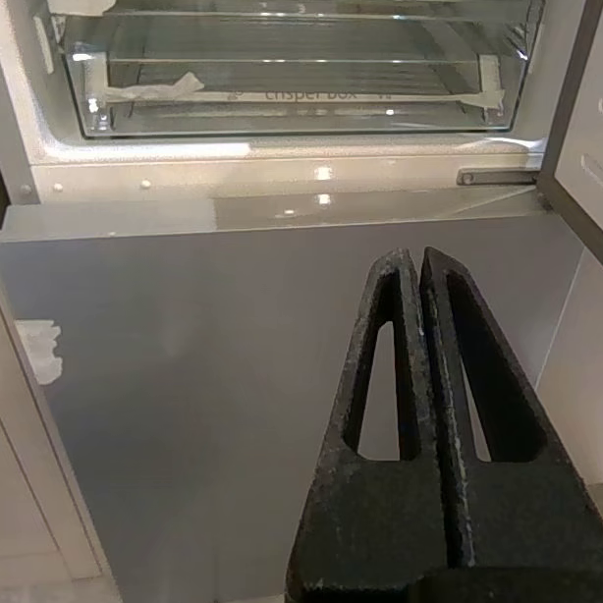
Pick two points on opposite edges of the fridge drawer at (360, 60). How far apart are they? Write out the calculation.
Real size ≈ 44.7 cm
Endpoints: (60, 53), (528, 64)
Apparent size = √((528 − 60)² + (64 − 53)²) = 468 px
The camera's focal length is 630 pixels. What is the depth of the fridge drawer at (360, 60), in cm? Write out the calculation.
Depth = focal length × real size ÷ apparent size = 630 × 44.7 ÷ 468 = 60.2 cm
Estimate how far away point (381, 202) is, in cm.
65.1
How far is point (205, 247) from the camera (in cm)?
60.5
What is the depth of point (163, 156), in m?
0.614
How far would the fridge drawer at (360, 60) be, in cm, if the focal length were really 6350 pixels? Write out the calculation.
Depth = focal length × real size ÷ apparent size = 6350 × 44.7 ÷ 468 = 606.5 cm
